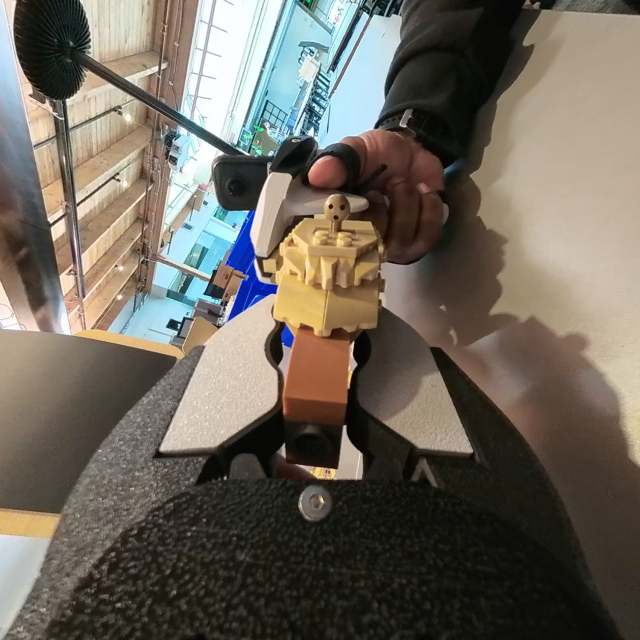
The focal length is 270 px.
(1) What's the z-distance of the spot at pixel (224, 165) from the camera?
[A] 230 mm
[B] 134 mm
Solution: A
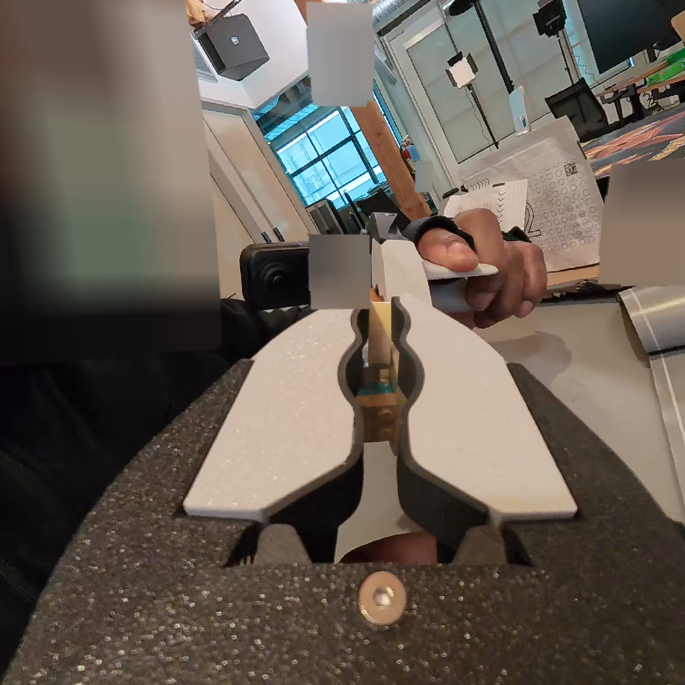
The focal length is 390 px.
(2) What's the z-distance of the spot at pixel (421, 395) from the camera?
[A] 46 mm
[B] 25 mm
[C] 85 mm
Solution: C
